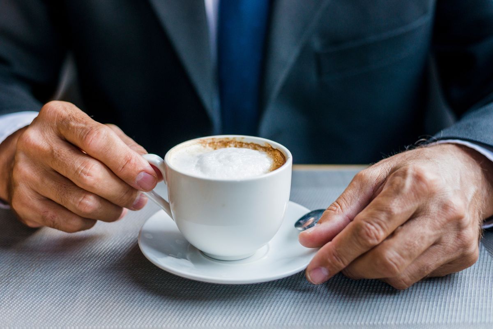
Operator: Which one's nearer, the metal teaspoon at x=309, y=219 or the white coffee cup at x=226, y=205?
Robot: the white coffee cup
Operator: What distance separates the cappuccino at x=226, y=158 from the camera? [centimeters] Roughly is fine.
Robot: 44 cm
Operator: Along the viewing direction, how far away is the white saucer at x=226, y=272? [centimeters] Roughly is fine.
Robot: 42 cm
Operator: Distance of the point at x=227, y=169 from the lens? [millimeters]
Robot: 426 mm
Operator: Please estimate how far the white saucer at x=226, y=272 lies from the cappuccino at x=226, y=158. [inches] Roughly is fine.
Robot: 3 in
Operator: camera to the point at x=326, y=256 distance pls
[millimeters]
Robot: 413 mm
